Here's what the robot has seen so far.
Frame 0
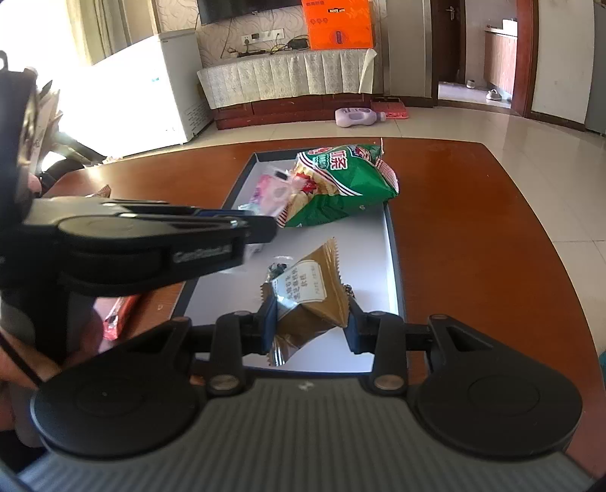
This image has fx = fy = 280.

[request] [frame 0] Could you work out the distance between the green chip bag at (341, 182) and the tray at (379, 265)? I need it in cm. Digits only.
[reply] 8.6
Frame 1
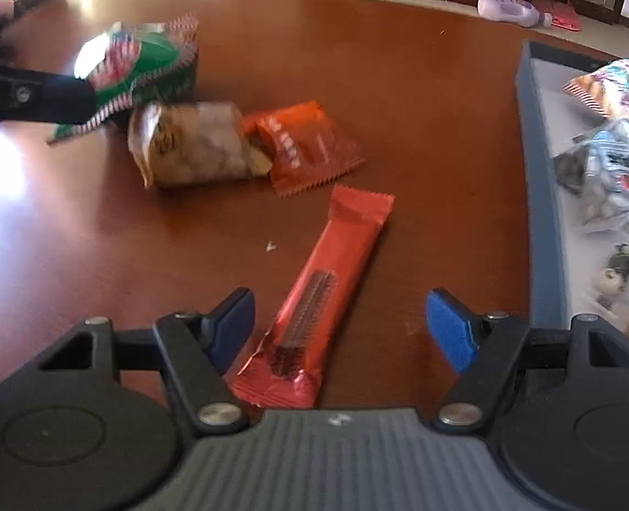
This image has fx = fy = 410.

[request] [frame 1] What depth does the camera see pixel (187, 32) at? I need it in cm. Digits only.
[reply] 26.5
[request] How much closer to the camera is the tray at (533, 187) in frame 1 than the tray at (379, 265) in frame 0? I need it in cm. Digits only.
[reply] 4.8
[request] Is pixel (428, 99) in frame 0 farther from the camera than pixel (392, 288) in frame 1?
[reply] yes
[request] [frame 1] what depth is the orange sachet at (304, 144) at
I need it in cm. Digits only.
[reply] 22.9
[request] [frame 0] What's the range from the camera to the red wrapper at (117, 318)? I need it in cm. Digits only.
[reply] 22.7
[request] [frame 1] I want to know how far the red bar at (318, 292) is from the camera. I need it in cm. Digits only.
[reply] 18.5
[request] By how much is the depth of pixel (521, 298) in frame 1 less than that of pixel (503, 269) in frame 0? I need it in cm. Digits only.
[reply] 4.9
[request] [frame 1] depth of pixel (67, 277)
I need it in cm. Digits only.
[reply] 20.2
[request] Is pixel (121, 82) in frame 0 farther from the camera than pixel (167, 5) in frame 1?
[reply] yes
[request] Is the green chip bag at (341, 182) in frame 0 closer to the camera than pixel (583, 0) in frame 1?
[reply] yes
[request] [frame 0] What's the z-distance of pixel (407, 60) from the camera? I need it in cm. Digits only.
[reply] 171.4
